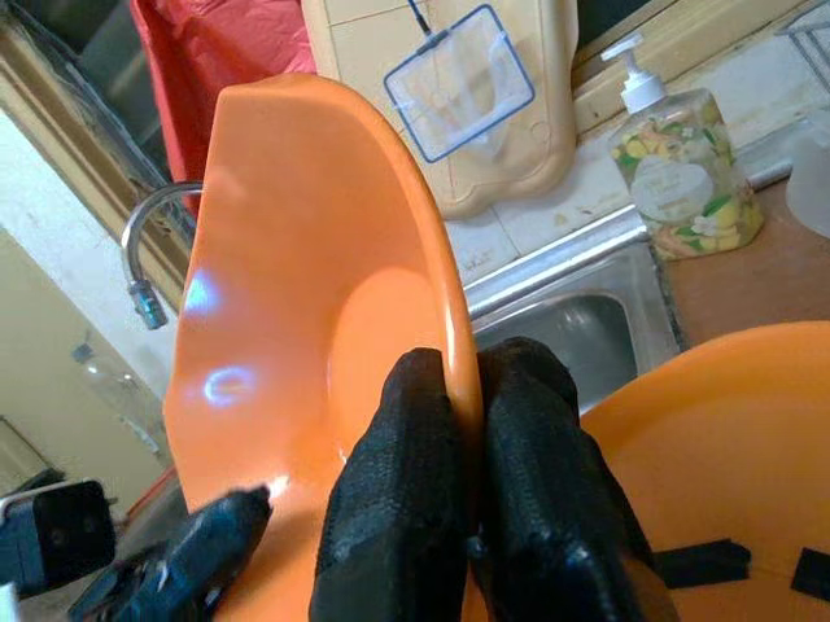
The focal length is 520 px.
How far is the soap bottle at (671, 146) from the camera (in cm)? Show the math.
True size ≈ 17.6 cm
Edge pixels: (626, 39), (715, 252)
Size in pixels = sqrt((715 - 626)^2 + (252 - 39)^2) = 231 px
Distance from the camera = focal length * true size / size in pixels = 520 * 17.6 / 231 = 39.6 cm
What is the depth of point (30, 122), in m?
0.74
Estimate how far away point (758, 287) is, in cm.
35.2
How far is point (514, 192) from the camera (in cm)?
56.2
